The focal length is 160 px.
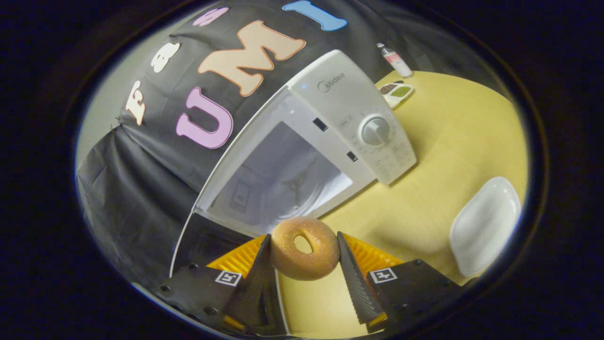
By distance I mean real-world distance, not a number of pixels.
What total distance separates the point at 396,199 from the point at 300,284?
11.20 inches

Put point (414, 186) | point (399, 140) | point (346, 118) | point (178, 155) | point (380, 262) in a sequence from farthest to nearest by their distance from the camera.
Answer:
point (178, 155), point (414, 186), point (399, 140), point (346, 118), point (380, 262)

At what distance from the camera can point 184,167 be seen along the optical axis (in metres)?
0.649

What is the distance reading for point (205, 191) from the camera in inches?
9.99

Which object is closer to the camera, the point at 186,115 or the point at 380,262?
the point at 380,262

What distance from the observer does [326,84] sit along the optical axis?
141mm

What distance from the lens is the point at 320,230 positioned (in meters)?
0.125

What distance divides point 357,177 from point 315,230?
0.166 m

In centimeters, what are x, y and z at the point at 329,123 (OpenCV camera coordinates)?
(3.3, -6.9, 17.5)

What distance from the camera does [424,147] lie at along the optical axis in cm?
23.1

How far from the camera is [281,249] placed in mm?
108

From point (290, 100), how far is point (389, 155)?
16.9 centimetres

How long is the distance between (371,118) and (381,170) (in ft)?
0.339

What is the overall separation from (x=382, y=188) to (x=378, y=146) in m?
0.118

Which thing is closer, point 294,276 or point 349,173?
point 294,276

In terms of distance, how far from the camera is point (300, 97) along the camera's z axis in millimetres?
154

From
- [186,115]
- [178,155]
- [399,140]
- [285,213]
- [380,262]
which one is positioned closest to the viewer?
[380,262]

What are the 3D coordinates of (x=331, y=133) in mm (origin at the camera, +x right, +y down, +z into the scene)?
(41, -63, 205)

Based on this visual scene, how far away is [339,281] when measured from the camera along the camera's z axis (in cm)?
19.6

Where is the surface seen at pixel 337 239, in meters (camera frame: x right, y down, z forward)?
(0.032, 0.070, 0.126)

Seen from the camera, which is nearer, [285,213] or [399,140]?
[399,140]

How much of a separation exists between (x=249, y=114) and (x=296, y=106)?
46.5 cm

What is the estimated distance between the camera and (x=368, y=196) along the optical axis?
28.2 cm
